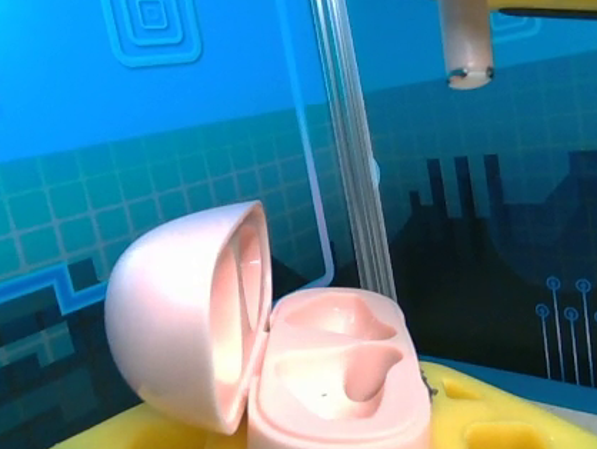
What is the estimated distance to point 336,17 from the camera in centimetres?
77.7

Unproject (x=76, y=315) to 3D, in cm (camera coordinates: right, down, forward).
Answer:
(-22.1, 9.0, 57.2)

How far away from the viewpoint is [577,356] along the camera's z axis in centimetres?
68.9

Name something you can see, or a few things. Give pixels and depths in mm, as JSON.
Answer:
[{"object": "pink case", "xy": [337, 425], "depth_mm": 57}]

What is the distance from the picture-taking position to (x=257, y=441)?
0.06 meters

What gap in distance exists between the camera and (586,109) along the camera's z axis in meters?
0.60

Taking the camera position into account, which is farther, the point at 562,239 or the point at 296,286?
the point at 296,286

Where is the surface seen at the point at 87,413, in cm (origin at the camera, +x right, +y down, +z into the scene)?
(-21.2, 19.0, 58.1)

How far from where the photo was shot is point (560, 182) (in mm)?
643

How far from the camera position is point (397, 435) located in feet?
0.18

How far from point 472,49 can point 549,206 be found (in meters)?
0.66

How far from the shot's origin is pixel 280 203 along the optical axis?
0.76m

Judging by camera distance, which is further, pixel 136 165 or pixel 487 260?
pixel 487 260

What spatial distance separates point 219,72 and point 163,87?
0.267 ft

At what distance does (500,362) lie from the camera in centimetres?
77.5

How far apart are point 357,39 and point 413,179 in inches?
8.57

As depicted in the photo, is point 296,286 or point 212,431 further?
point 296,286

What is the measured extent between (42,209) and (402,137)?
472 mm
